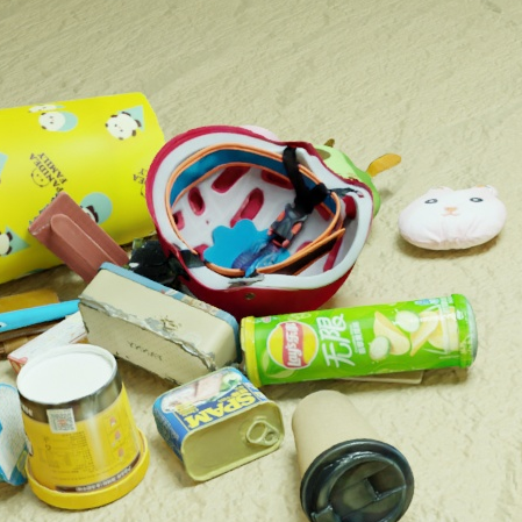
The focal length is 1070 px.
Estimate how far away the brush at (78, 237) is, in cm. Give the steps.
Edges: (52, 198), (124, 265)
Physical size across the line of sight ≈ 11.6 cm
Apparent size = √((124 − 52)² + (265 − 198)²) = 98 px
Distance = focal length × physical size ÷ apparent size = 1070 × 11.6 ÷ 98 = 126.7 cm
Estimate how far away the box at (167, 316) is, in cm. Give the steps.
Edges: (82, 291), (235, 362)
Physical size across the line of sight ≈ 17.2 cm
Apparent size = √((235 − 82)² + (362 − 291)²) = 169 px
Distance = focal length × physical size ÷ apparent size = 1070 × 17.2 ÷ 169 = 108.9 cm
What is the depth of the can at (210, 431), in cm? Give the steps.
Edges: (170, 448), (275, 402)
Physical size across the line of sight ≈ 10.8 cm
Apparent size = √((275 − 170)² + (448 − 402)²) = 115 px
Distance = focal length × physical size ÷ apparent size = 1070 × 10.8 ÷ 115 = 100.5 cm
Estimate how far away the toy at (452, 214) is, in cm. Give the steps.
Edges: (397, 221), (507, 216)
Physical size across the line of sight ≈ 12.8 cm
Apparent size = √((507 − 397)² + (221 − 216)²) = 110 px
Distance = focal length × physical size ÷ apparent size = 1070 × 12.8 ÷ 110 = 124.5 cm
